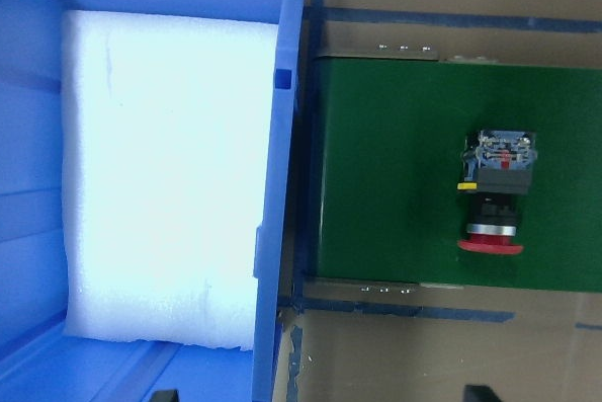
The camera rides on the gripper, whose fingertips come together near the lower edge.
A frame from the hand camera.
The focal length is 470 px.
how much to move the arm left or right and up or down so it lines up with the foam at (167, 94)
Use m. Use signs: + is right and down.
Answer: -0.101, -0.138
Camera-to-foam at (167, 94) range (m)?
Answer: 0.359
